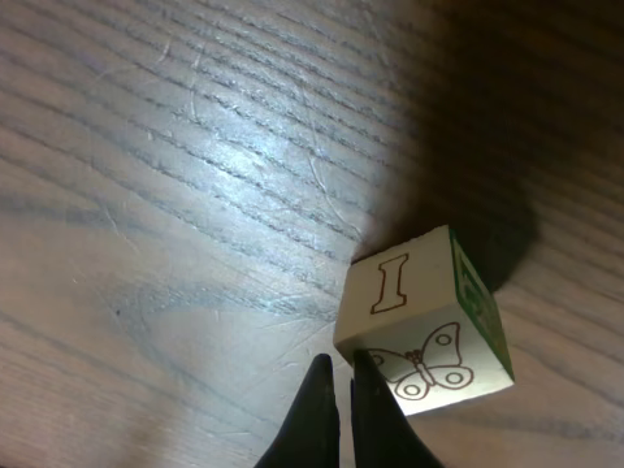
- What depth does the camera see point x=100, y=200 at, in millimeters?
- Roughly 122 mm.
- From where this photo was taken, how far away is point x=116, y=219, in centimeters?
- 12.5 cm or so.
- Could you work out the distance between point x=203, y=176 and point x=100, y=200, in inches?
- Estimated: 1.3 in.
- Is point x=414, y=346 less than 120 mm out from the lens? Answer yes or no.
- yes
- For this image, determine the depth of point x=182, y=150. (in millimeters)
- That's 109 mm.
